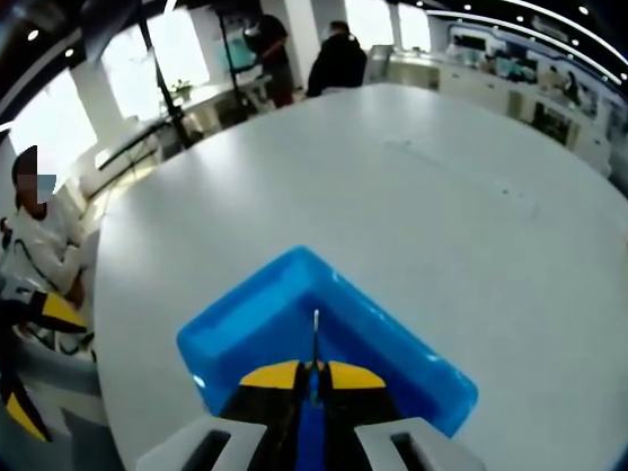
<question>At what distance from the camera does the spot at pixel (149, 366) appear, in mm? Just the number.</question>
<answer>175</answer>
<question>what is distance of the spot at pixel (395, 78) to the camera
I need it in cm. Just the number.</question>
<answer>258.2</answer>
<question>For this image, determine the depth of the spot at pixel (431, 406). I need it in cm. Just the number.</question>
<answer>12.5</answer>
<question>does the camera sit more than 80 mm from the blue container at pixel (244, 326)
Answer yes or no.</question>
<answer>Yes</answer>
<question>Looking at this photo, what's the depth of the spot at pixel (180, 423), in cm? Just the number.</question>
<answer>13.5</answer>
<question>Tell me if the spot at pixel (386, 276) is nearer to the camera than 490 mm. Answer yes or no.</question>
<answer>Yes</answer>
